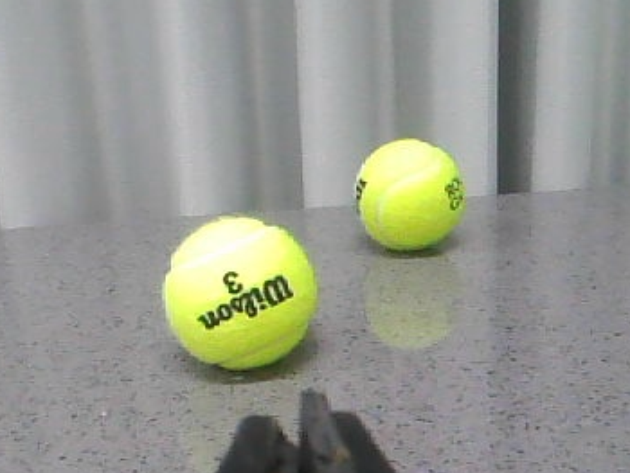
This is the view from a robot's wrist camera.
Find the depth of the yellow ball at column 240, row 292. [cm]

36.7 centimeters.

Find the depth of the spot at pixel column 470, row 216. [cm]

62.5 centimeters.

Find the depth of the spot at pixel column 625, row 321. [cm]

42.7 centimeters.

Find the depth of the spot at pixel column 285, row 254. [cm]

38.4 centimeters.

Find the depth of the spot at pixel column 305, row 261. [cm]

39.6 centimeters.

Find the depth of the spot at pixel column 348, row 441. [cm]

10.8 centimeters.

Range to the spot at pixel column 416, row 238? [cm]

53.5 centimeters.

